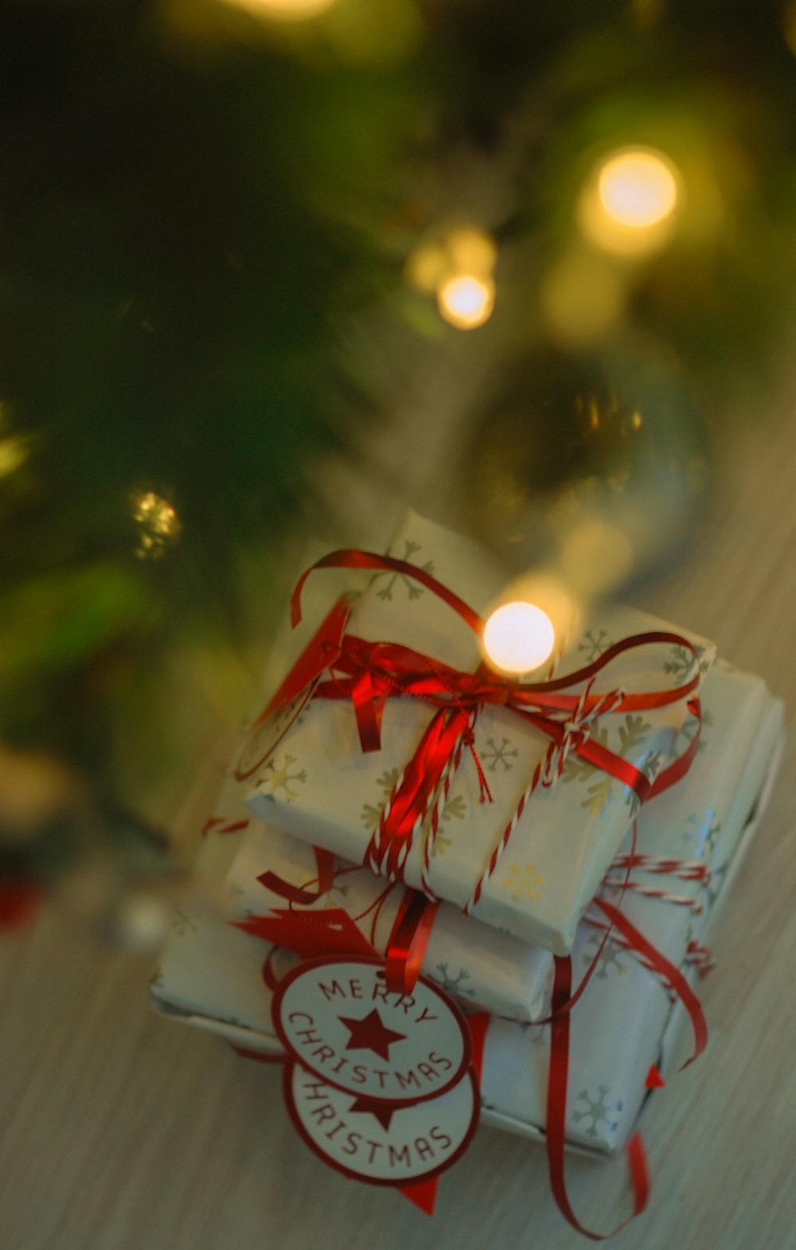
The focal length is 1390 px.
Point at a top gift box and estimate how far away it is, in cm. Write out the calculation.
Location: (470, 743)
Endpoints: (260, 720), (684, 765)
Size in the image = √((684 − 260)² + (765 − 720)²) = 426 px
Actual size ≈ 10.8 cm
Distance from the camera = focal length × actual size / size in the image = 1390 × 10.8 / 426 = 35.2 cm
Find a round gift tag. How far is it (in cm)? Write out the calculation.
Location: (370, 1029)
Endpoints: (275, 994), (467, 1066)
Size in the image = √((467 − 275)² + (1066 − 994)²) = 205 px
Actual size ≈ 5.3 cm
Distance from the camera = focal length × actual size / size in the image = 1390 × 5.3 / 205 = 35.9 cm
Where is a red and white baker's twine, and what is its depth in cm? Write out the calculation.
Location: (548, 773)
Endpoints: (464, 910), (611, 690)
Size in the image = √((611 − 464)² + (910 − 690)²) = 265 px
Actual size ≈ 6.6 cm
Distance from the camera = focal length × actual size / size in the image = 1390 × 6.6 / 265 = 34.6 cm
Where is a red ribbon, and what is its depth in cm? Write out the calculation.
Location: (460, 706)
Endpoints: (287, 677), (692, 751)
Size in the image = √((692 − 287)² + (751 − 677)²) = 412 px
Actual size ≈ 10.5 cm
Distance from the camera = focal length × actual size / size in the image = 1390 × 10.5 / 412 = 35.4 cm
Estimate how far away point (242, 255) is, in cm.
27.1
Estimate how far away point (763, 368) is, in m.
0.317
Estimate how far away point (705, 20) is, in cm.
31.2
